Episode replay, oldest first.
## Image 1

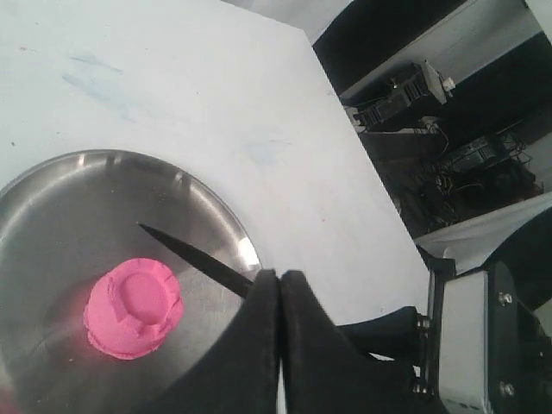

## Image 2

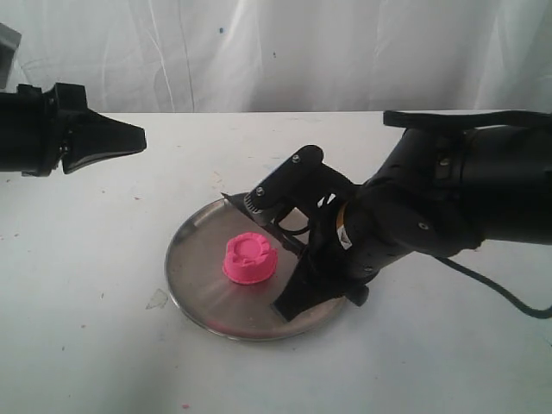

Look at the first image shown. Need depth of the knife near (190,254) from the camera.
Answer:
39.9 cm
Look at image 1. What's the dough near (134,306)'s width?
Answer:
6.6 cm
